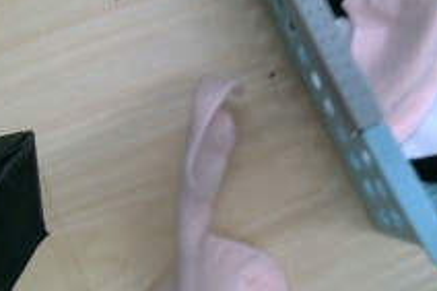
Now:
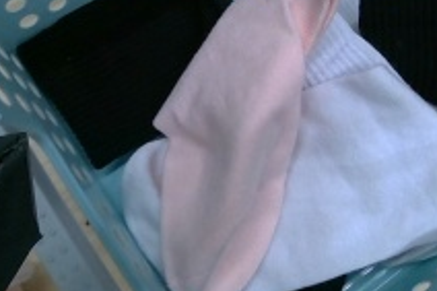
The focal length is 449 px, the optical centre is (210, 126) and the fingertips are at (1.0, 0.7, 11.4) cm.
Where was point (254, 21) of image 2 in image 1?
out of view
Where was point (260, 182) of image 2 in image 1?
[435, 57]
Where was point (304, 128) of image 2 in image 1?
out of view
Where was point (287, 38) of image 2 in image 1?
out of view
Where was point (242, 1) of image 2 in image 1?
out of view
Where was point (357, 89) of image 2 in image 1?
out of view
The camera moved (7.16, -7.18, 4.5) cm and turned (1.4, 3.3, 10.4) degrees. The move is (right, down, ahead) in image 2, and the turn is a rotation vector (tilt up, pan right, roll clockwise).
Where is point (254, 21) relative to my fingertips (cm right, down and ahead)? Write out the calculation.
Match in image 1: out of view, so can't triangulate
Depth by eye ≈ 18.3 cm
Right of the camera = (x - centre x) · depth / focal length = (254 - 210) · 18.3 / 449 = 1.8 cm
Down from the camera = (y - centre y) · depth / focal length = (21 - 126) · 18.3 / 449 = -4.3 cm
Offset = (right, down, depth) - fingertips = (1.8, -4.3, 18.3) - (1.0, 0.7, 11.4) = (0.8, -5.0, 6.9) cm
If I closed now, would that point be between the fingertips? no
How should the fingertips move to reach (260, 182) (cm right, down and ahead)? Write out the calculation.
Match in image 1: (435, 57)
Lens distortion: small
With the camera's turn undone = (435, 57) rotated by (-1.4, -3.3, -10.4) degrees = (388, 34)
Shift in y = 34 - 182 = -148 px
Pixels from centre = 34 - 126 = -92 px
Depth = (focal length · move down - pixels from centre · move ahead) / shift = (449 · (-7.18) - (-92) · 4.5) / (-148) = (-3223.82 - (-414)) / (-148) = -2809.82 / (-148) = 19.0 cm
Right of the camera = (x - centre x) · depth / focal length = (260 - 210) · 19.0 / 449 = 2.1 cm
Down from the camera = (y - centre y) · depth / focal length = (182 - 126) · 19.0 / 449 = 2.4 cm
Offset = (right, down, depth) - fingertips = (2.1, 2.4, 19.0) - (1.0, 0.7, 11.4) = (1.1, 1.7, 7.6) cm
If I closed now, would that point be between the fingertips? no
